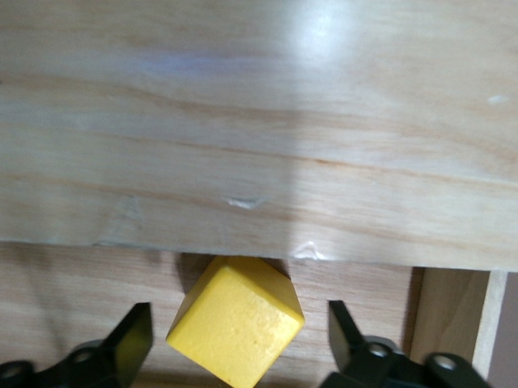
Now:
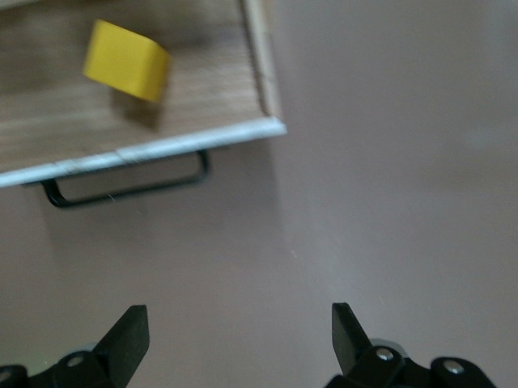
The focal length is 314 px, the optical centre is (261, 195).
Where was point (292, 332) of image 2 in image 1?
out of view
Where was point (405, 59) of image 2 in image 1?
out of view
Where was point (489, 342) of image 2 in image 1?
out of view
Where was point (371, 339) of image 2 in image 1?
on the gripper
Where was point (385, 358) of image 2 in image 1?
on the gripper
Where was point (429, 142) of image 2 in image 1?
out of view
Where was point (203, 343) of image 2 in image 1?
out of view
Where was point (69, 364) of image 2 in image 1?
on the gripper
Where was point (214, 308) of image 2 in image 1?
out of view
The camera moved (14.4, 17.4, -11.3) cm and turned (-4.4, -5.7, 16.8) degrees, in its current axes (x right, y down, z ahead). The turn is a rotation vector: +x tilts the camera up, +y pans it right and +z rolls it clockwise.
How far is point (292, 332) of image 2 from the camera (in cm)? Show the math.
Match in image 1: out of view, so can't triangulate
Depth by eye: about 48.5 cm
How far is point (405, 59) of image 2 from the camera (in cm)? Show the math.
Match in image 1: out of view, so can't triangulate
Depth by eye: about 42.2 cm
